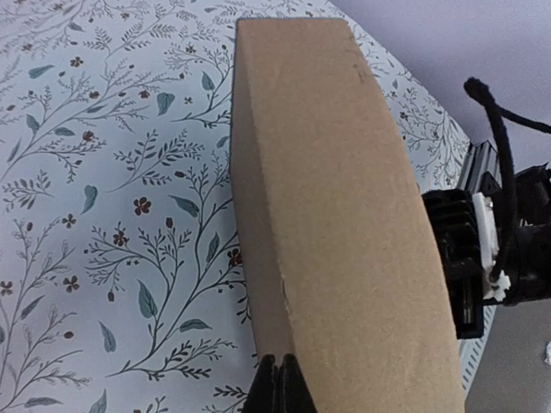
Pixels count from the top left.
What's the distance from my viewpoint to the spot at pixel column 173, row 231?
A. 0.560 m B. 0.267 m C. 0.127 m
B.
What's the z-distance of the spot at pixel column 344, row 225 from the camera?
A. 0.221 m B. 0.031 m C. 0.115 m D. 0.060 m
C.
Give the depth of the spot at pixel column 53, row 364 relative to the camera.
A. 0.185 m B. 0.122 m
A.
